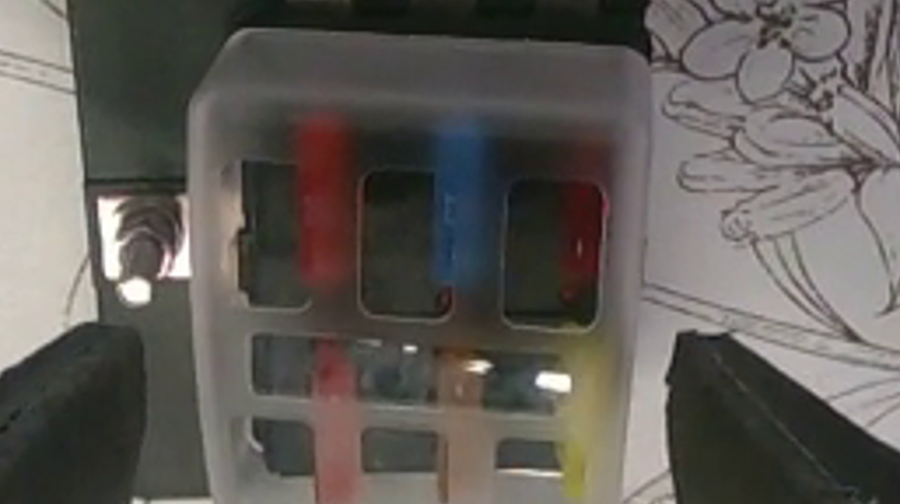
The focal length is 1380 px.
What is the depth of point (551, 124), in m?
0.15
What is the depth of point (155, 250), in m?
0.18
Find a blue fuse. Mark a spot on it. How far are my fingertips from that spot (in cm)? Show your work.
Where the fingertips would meet: pixel (371, 363), depth: about 14.9 cm
Blue fuse: pixel (464, 243), depth: about 15.3 cm
Forward = object depth - fingertip depth = 15.3 - 14.9 = 0.4 cm
Right of the fingertips: about 1.0 cm
Down from the fingertips: about -1.3 cm
Distance = sqrt(forward^2 + right^2 + down^2) = sqrt(0.4^2 + 1.0^2 + (-1.3)^2) = 1.7 cm
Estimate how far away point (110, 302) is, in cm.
18.4
